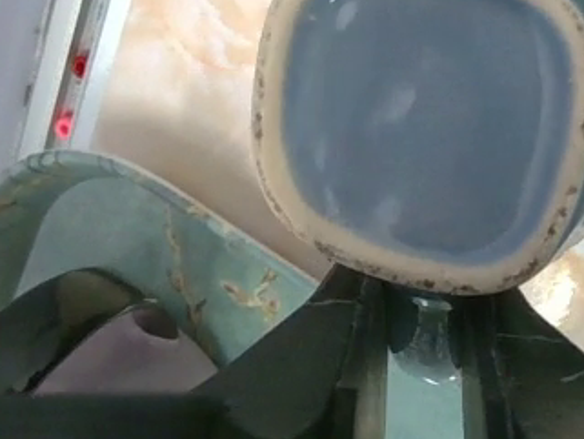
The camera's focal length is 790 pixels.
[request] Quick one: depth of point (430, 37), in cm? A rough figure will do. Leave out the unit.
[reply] 9
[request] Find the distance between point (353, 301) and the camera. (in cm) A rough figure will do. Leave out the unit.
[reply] 11
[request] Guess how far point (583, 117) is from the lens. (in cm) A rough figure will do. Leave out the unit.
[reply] 8
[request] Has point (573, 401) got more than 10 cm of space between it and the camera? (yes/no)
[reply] No
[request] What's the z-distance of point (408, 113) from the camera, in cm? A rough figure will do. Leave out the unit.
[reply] 9
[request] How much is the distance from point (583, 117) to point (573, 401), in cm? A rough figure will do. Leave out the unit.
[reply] 3
